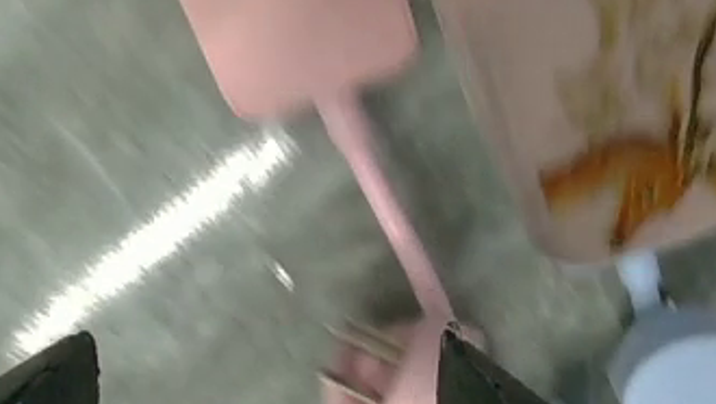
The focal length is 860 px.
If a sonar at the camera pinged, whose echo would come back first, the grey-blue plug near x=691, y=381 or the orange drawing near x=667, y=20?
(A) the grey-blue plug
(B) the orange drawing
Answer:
(B)
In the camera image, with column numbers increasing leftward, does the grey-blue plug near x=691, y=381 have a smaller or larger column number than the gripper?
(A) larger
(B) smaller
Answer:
(B)
